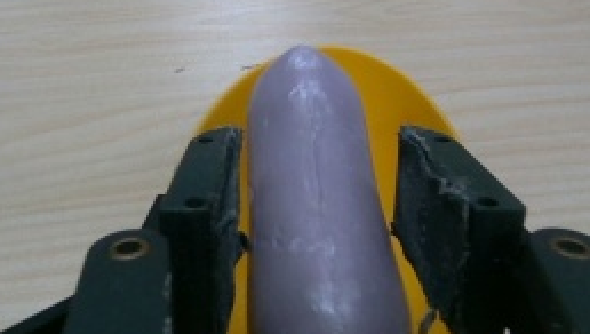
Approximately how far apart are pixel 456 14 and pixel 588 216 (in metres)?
0.131

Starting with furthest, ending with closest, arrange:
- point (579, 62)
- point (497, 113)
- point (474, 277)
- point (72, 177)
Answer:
1. point (579, 62)
2. point (497, 113)
3. point (72, 177)
4. point (474, 277)

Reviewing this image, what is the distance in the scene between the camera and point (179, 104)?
22.1 cm

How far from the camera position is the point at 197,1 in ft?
0.890

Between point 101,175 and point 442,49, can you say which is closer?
point 101,175

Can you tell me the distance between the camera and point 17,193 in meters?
0.188

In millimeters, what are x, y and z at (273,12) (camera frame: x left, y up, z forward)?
(12, 85, 266)

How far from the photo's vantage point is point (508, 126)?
21.9 centimetres

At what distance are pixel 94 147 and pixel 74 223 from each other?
0.037m

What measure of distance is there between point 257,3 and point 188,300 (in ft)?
0.741

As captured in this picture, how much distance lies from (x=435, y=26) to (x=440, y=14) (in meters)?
0.011

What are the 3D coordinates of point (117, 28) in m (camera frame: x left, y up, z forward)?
(0.093, 0.073, 0.254)

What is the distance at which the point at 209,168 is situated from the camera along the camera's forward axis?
85mm

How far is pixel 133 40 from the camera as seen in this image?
9.79 inches

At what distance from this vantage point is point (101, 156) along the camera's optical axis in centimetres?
20.1

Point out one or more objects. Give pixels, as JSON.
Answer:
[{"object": "shallow yellow dish", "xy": [412, 99]}]

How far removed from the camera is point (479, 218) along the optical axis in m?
0.072

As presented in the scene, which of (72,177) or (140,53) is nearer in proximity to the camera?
(72,177)
